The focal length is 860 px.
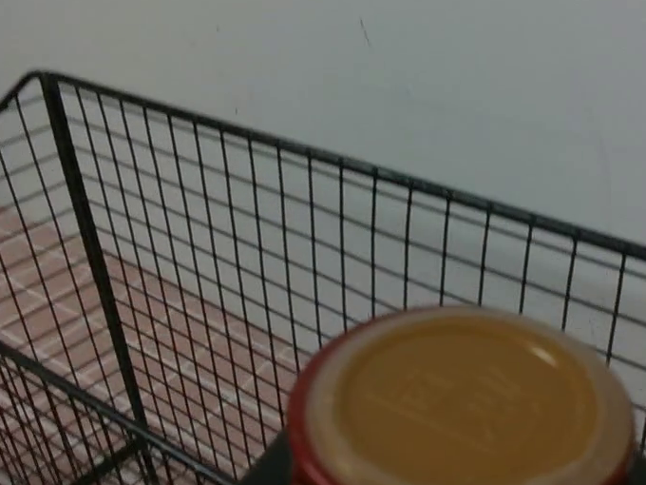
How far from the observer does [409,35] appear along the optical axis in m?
0.431

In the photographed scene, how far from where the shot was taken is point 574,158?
38.8 centimetres

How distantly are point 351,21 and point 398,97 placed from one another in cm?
4.7

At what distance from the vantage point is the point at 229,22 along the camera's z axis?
1.753 feet

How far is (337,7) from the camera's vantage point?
46.0cm

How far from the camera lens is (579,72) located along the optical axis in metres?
0.368

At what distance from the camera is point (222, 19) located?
1.766ft

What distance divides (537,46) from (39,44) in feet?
1.545

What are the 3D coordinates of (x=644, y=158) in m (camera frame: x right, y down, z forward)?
(0.139, -0.037, 0.361)

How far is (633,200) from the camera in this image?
37.5 centimetres

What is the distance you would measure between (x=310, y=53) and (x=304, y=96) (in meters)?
0.028

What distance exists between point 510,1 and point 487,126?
64mm

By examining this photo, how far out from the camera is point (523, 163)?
411mm

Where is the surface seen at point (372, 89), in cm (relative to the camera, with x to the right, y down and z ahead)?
(2.7, -8.3, 46.7)

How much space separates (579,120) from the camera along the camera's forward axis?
378mm

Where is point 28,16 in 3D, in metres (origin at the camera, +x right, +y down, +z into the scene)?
(-0.230, -0.178, 0.712)

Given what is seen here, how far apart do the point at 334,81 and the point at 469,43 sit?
0.103 metres

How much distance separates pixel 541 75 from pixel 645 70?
0.168 feet
